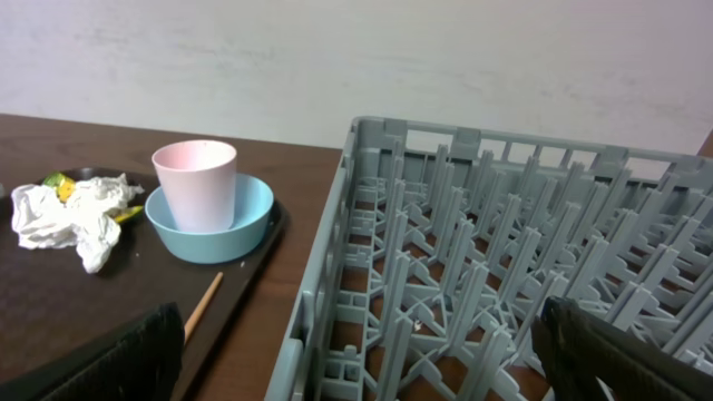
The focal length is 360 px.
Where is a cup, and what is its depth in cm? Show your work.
Position in the image: (202, 183)
Endpoints: (162, 186), (234, 186)
Size in pixels = 234 - 162 = 72 px
Actual size ≈ 6.2 cm
Depth = focal length × actual size / size in pixels = 360 × 6.2 / 72 = 31.0 cm
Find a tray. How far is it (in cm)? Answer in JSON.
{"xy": [65, 305], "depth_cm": 28.4}
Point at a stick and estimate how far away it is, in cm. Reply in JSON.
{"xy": [204, 302], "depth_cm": 29.4}
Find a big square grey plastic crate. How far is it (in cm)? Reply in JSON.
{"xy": [417, 234], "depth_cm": 39.1}
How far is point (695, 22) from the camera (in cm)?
49.5
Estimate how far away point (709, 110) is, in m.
0.550
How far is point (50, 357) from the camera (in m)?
0.247
